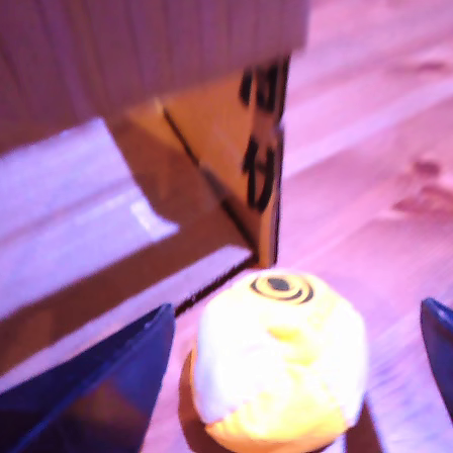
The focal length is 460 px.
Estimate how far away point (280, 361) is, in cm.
12.7
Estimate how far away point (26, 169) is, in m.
0.169
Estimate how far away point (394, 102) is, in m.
0.287
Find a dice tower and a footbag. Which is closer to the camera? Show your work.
Dice tower: at (102, 59), depth ~ 8.8 cm
Footbag: at (280, 357), depth ~ 12.7 cm
Depths: 8.8 < 12.7
Answer: dice tower
